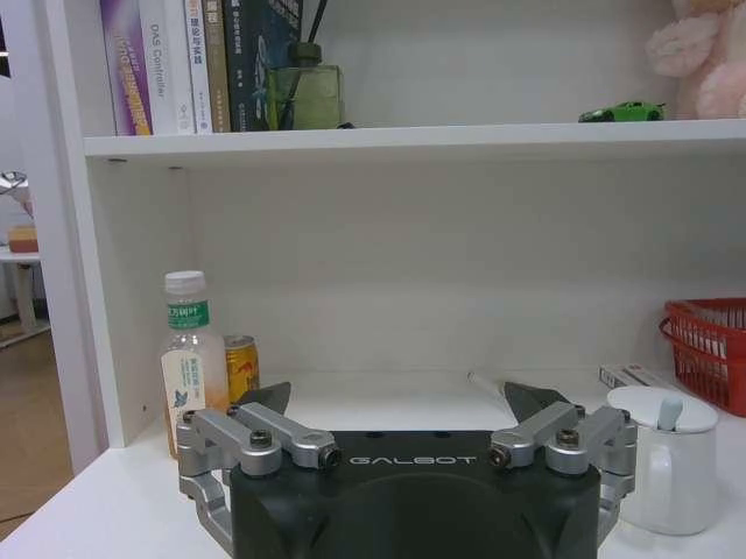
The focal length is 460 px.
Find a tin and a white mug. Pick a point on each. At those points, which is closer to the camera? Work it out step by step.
Tin: at (241, 367), depth ≈ 60.4 cm
White mug: at (659, 454), depth ≈ 36.6 cm
Comparison: 36.6 < 60.4
Answer: white mug
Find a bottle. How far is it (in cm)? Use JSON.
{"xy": [192, 373], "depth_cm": 47.6}
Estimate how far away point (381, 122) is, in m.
0.676
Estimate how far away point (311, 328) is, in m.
0.737
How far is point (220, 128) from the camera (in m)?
0.506
